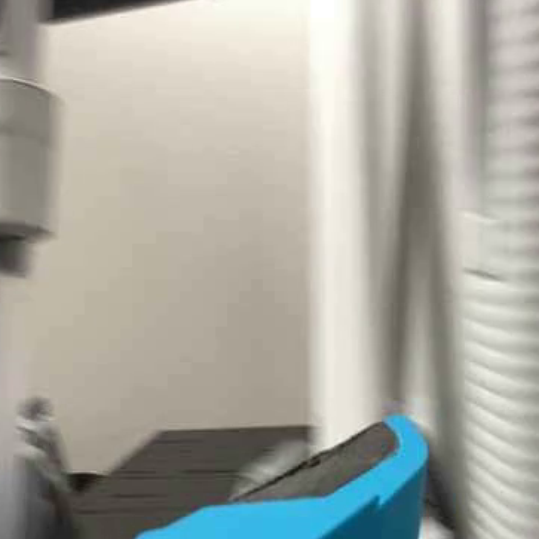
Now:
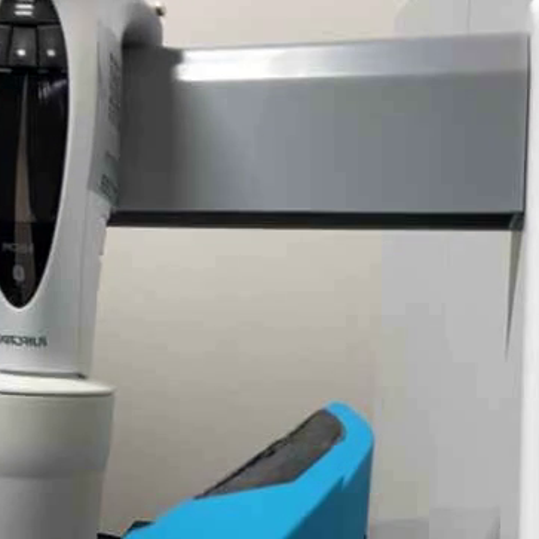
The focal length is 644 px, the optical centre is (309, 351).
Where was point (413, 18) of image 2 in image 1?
out of view
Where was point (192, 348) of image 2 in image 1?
[198, 277]
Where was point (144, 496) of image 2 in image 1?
[170, 418]
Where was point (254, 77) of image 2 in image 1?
out of view
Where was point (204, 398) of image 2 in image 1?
[213, 322]
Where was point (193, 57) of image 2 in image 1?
out of view
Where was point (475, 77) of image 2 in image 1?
out of view
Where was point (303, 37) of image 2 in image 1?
out of view
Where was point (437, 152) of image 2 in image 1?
out of view
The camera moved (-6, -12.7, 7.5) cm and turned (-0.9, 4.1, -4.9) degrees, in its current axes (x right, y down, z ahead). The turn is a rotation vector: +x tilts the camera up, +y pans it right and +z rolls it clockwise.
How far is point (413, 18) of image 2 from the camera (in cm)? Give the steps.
Same point in image 1: out of view, so can't triangulate
Estimated depth ≈ 40.7 cm
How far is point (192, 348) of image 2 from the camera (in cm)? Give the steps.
Same point in image 1: (198, 277)
Lens distortion: small
Corrected for the turn = (198, 277) rotated by (0.9, -4.1, 4.9) degrees = (157, 254)
Parallax in y = 254 - 348 = -94 px
Pixels from centre = 254 - 351 = -97 px
Depth = (focal length · move down - pixels from centre · move ahead) / parallax = (644 · (-12.7) - (-97) · 7.5) / (-94) = (-8178.8 - (-727.5)) / (-94) = -7451.3 / (-94) = 79.3 cm
